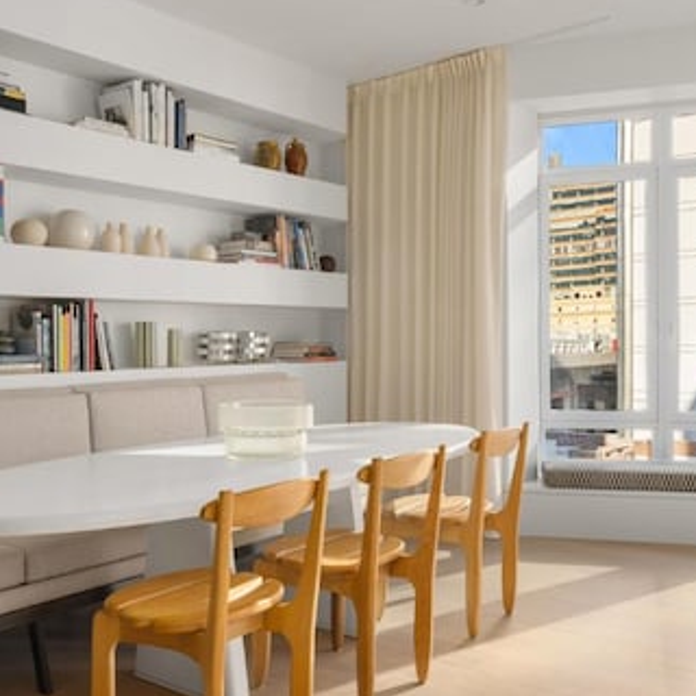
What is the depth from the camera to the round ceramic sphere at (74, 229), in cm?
407.6
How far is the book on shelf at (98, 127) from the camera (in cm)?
414.8
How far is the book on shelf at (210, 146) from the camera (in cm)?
475.0
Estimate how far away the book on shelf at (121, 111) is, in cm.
430.9
